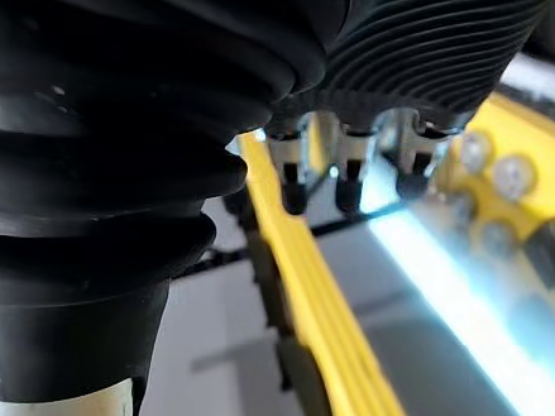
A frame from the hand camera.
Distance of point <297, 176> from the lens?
about 174 mm
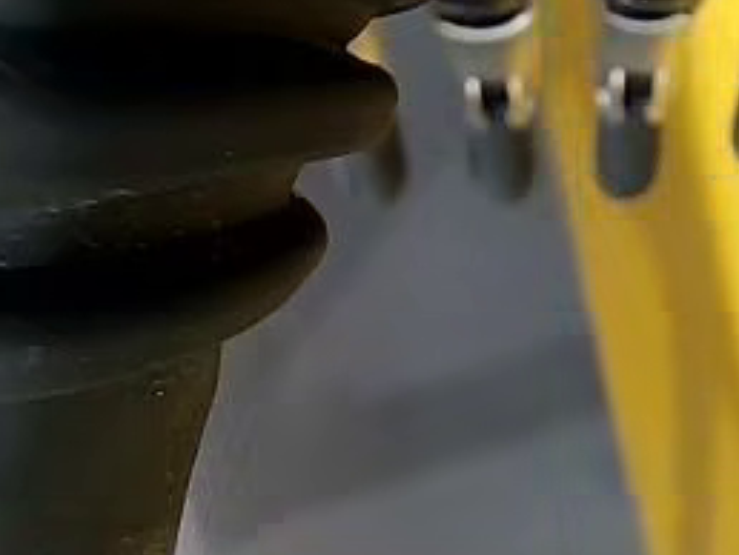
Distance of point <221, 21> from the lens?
about 57 mm
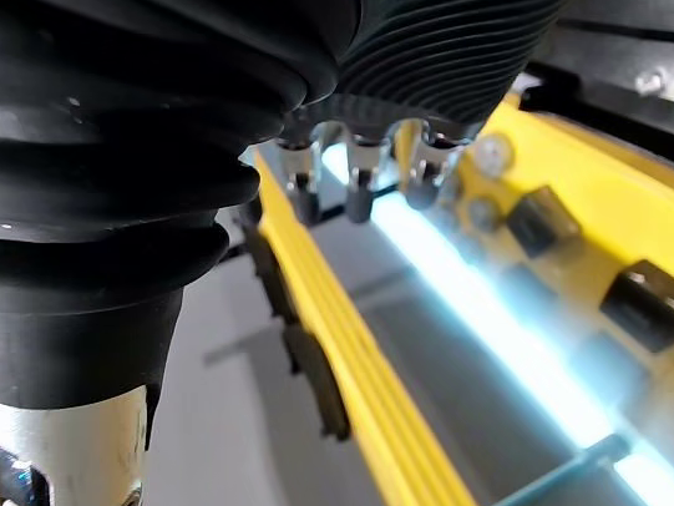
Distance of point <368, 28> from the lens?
about 72 mm
